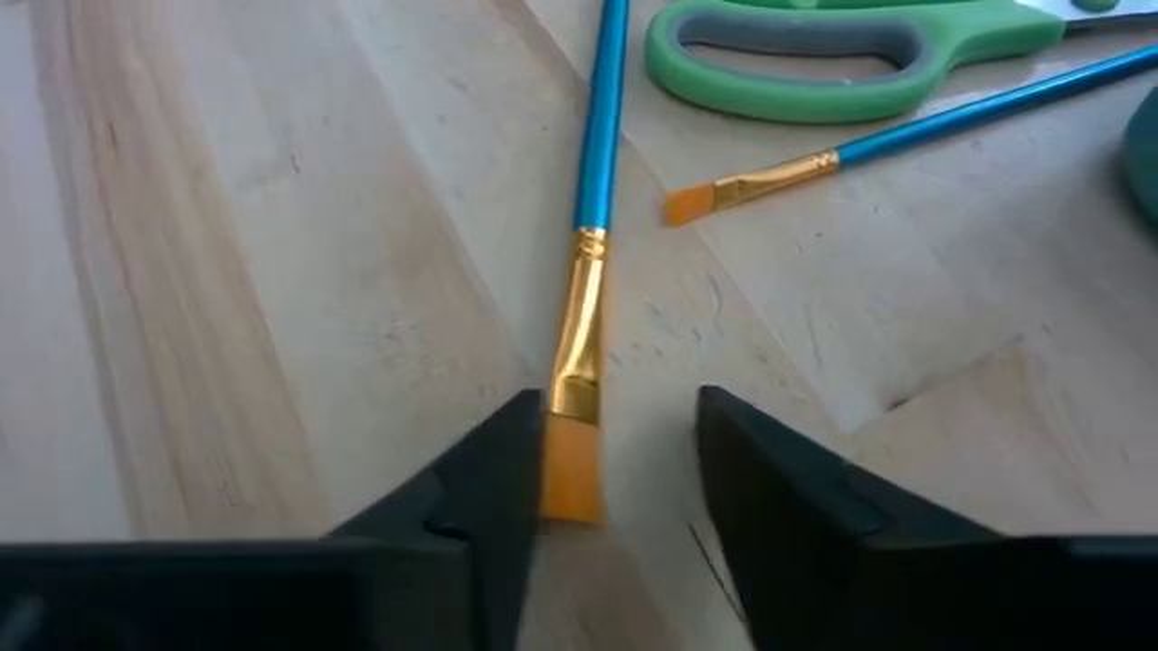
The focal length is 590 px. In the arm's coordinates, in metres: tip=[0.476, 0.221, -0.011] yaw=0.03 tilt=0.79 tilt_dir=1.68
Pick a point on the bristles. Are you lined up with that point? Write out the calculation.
Bristles: at (570, 474)
Going straight down, the gripper lands at: (633, 419)
Offset right in the picture ≈ -0.010 m
Offset up in the picture ≈ -0.011 m
Picture right, in the arm's axes = (cos(yaw), sin(yaw)) = (cos(0.03), sin(0.03)) = (1.000, 0.030)
Picture up, in the arm's axes = (-sin(yaw), cos(yaw)) = (-0.030, 1.000)
Move = offset right · picture right + offset up · picture up = -0.010 · (1.000, 0.030) + (-0.011) · (-0.030, 1.000) = (-0.010, -0.011) m
Target = tip + move = (0.476, 0.221) + (-0.010, -0.011) = (0.466, 0.210) m
Distance to move = √((-0.010)² + (-0.011)²) = 0.015 m
Lined up (within 0.02 m)? 0.015 < 0.02, so yes
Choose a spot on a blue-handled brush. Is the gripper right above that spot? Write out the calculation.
Blue-handled brush: at (588, 163)
Going straight down, the gripper lands at: (633, 419)
Offset right in the picture ≈ -0.007 m
Offset up in the picture ≈ 0.052 m
Picture right, in the arm's axes = (cos(yaw), sin(yaw)) = (cos(0.03), sin(0.03)) = (1.000, 0.030)
Picture up, in the arm's axes = (-sin(yaw), cos(yaw)) = (-0.030, 1.000)
Move = offset right · picture right + offset up · picture up = -0.007 · (1.000, 0.030) + 0.052 · (-0.030, 1.000) = (-0.009, 0.052) m
Target = tip + move = (0.476, 0.221) + (-0.009, 0.052) = (0.467, 0.273) m
Distance to move = √((-0.009)² + 0.052²) = 0.053 m
Lined up (within 0.02 m)? 0.053 ≥ 0.02, so no
